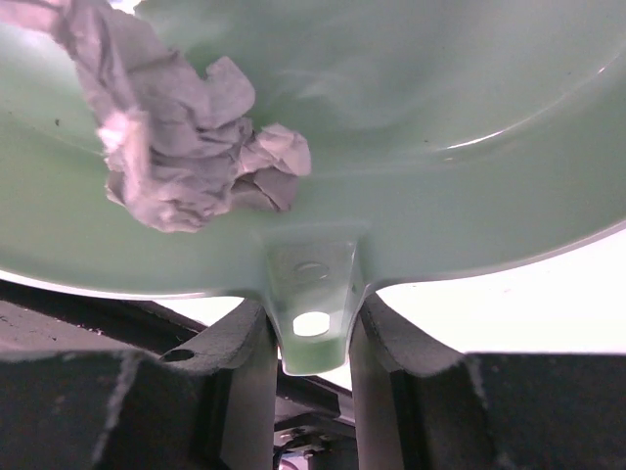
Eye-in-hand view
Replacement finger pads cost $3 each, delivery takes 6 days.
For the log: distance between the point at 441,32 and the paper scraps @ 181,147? 6.0 centimeters
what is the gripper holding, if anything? It's holding a pale green plastic piece by its small tab.
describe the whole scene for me Two dark gripper fingers at the bottom are pinching the tab of a shiny, pale green, curved plastic piece. A crumpled mauve-grey wad, like paper or thin cloth, sits on it at the upper left. Behind it there's a bright white area and some dark parts at the lower left.
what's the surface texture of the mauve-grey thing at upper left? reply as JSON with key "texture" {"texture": "crumpled"}
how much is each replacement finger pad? Each replacement finger pad costs $3.
